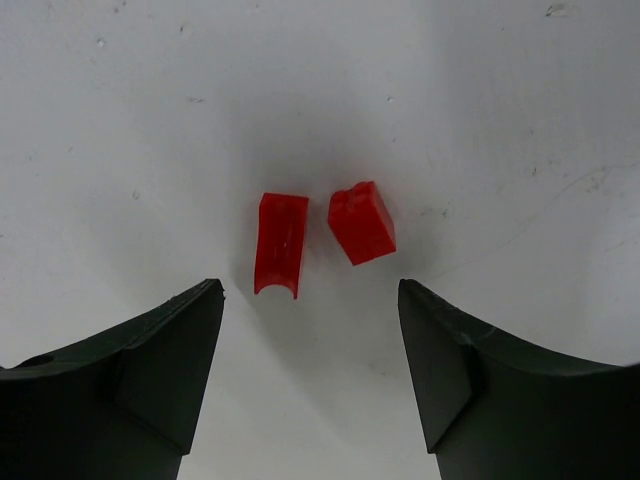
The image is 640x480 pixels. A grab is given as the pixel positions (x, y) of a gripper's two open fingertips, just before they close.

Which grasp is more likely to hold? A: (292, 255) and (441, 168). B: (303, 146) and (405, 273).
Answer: B

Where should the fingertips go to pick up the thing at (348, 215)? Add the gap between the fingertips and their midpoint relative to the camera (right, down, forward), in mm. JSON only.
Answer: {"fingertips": [[309, 169], [407, 254]], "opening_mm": 48, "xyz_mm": [13, -10, 134]}

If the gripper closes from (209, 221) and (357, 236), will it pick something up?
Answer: No

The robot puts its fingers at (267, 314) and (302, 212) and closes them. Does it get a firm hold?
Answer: No

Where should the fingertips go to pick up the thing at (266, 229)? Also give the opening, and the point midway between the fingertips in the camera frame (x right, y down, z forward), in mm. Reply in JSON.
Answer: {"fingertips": [[232, 254], [334, 259]], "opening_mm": 39, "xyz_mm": [-15, 4, 148]}

